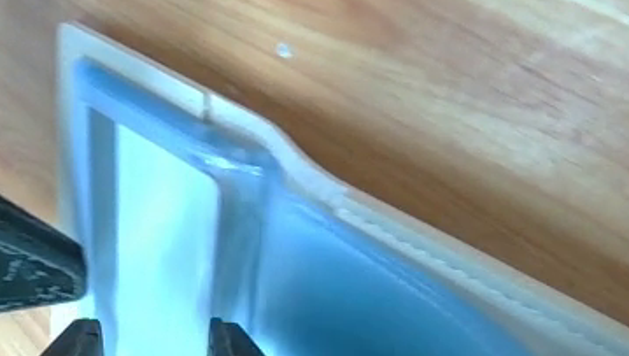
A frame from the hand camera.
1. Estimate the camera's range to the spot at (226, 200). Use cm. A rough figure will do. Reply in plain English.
The spot at (226, 200) sits 16 centimetres from the camera.
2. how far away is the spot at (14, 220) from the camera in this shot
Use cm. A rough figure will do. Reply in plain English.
The spot at (14, 220) lies at roughly 18 centimetres from the camera.
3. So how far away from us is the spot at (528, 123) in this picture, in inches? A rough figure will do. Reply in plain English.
From the lens, the spot at (528, 123) is about 5 inches away.
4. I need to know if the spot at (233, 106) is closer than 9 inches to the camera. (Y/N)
Y
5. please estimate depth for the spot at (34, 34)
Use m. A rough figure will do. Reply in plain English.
The spot at (34, 34) is at a depth of 0.21 metres.
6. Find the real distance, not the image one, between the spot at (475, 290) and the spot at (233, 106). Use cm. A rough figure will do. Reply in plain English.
The spot at (233, 106) lies at a distance from the spot at (475, 290) of about 6 centimetres.
